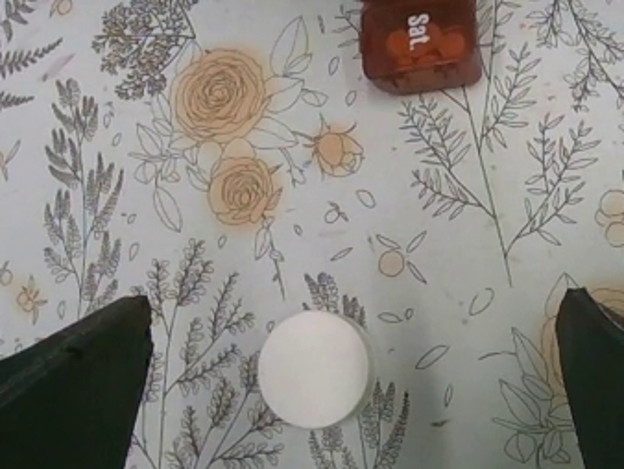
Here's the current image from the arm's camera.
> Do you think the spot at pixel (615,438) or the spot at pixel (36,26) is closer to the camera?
Comparing how far the spot at pixel (615,438) and the spot at pixel (36,26) are from the camera, the nearer is the spot at pixel (615,438).
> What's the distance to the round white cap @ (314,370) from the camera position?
The round white cap @ (314,370) appears at a camera distance of 24.0 cm.
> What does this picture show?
A round white object and part of a reddish-brown translucent container sit on a surface with a floral pattern, with dark gripper fingers at the left and right edges.
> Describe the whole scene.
The camera looks down on a pale surface decorated with line-drawn leaves, stems and orange-tinted flowers. A round white item rests near the bottom, and a reddish-brown see-through container marked "Sat." is partly visible at the top. Two dark gripper fingers reach in from the lower left and right.
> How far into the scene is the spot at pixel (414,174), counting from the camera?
The camera sees the spot at pixel (414,174) at a depth of 25.5 cm.
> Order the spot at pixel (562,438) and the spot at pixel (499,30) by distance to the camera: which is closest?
The nearer to the camera, of the spot at pixel (562,438) and the spot at pixel (499,30), is the spot at pixel (562,438).
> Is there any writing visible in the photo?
Yes, there is some writing visible.
